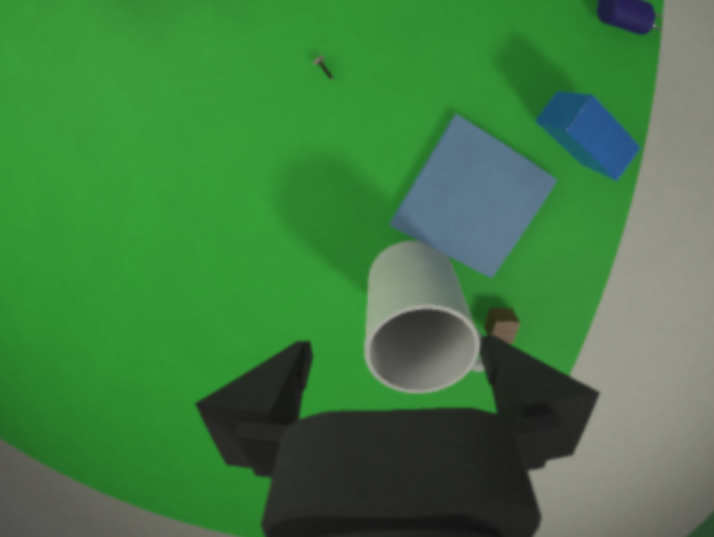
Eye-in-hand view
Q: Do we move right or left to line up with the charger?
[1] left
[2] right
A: 2
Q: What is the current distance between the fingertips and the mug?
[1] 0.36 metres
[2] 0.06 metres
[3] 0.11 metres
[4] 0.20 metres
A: 4
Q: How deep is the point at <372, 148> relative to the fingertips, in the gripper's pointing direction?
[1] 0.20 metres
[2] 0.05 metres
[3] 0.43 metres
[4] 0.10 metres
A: 1
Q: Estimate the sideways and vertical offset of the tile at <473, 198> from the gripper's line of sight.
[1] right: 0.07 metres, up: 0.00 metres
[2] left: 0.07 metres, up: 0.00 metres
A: 1
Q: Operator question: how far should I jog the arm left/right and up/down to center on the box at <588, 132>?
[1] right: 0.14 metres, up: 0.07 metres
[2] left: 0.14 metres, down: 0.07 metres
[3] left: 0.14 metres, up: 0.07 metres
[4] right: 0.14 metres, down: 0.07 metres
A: 1
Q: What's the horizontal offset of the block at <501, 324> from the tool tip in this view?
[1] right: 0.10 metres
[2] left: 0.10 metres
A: 1
